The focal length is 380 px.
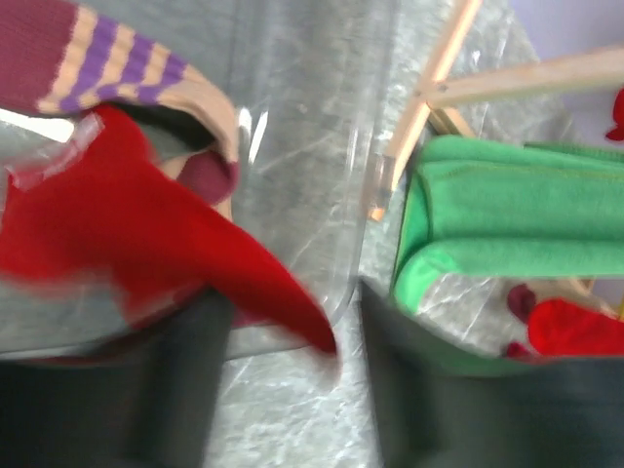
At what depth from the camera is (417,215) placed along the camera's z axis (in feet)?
1.31

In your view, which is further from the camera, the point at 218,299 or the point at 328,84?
the point at 328,84

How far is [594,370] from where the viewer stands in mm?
33

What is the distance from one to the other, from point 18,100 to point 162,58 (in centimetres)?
7.8

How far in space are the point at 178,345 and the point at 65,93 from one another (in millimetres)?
169

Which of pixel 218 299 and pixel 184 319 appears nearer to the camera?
pixel 184 319

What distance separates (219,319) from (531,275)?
0.30 metres

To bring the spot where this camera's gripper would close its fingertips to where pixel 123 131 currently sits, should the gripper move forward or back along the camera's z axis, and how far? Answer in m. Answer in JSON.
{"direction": "forward", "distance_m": 0.061}

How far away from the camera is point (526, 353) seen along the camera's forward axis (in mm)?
581

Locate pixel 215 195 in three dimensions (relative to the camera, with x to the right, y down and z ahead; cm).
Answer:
(-5.5, -2.4, 22.4)

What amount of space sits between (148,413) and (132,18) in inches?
9.54

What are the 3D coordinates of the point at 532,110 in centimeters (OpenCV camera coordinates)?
(31.3, -17.8, 53.3)

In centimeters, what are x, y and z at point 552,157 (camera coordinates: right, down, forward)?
(19.1, -6.3, 29.9)

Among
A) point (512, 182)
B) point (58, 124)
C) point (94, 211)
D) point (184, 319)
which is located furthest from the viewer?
point (512, 182)

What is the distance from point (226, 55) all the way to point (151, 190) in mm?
148

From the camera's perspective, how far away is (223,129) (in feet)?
0.71

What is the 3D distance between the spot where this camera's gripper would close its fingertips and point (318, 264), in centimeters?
19.9

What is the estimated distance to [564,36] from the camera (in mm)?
482

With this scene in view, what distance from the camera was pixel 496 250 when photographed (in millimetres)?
344

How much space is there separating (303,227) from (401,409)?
0.840 feet

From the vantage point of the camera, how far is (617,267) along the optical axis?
0.28 meters

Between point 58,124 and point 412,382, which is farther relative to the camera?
point 58,124

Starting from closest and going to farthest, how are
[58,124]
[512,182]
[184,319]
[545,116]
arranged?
[184,319]
[58,124]
[512,182]
[545,116]

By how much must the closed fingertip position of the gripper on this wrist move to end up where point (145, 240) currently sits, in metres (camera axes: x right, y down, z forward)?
(-0.064, -0.016, 0.011)

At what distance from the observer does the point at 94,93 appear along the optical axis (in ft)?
0.63

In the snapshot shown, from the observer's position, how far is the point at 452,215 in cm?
37.0

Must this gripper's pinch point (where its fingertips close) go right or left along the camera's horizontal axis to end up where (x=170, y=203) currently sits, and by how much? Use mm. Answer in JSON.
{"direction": "left", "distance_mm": 55}
